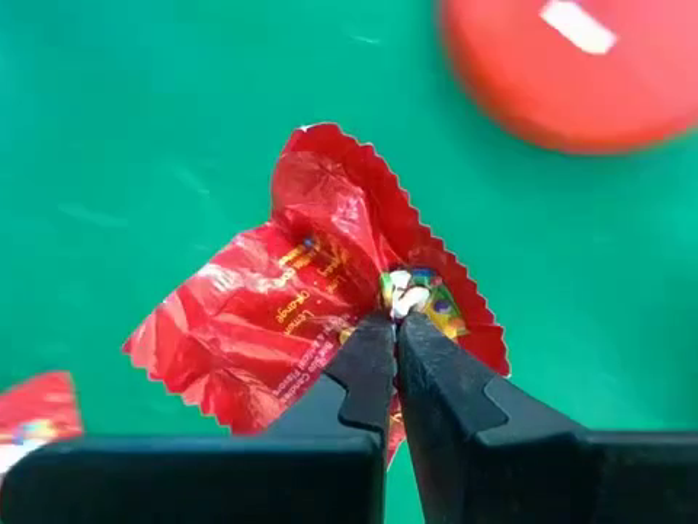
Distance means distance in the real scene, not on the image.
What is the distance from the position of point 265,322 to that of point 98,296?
18.1cm

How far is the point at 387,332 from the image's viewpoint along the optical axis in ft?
0.303

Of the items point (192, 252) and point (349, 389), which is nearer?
point (349, 389)

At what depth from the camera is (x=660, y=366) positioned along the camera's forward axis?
0.222m

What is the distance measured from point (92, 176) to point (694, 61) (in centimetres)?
27.8

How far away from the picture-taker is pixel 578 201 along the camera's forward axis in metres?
0.222

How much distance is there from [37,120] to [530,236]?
254 mm

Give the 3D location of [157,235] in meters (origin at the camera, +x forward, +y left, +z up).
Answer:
(0.240, 0.096, 0.014)

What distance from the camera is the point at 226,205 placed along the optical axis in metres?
0.236

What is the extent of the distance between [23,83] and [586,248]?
0.292 m

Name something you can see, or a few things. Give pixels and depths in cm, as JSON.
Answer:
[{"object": "red candy", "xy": [303, 291], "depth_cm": 10.5}]

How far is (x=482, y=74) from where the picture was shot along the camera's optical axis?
0.202m

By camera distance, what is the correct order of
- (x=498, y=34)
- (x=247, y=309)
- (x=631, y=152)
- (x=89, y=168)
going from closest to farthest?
(x=247, y=309), (x=498, y=34), (x=631, y=152), (x=89, y=168)

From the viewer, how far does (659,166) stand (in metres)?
0.218

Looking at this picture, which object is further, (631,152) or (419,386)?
(631,152)

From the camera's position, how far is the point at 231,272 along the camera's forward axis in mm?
103

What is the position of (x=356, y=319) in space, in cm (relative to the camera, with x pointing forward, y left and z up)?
(10.6, -0.2, -1.3)

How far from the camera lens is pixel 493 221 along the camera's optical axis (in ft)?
0.740
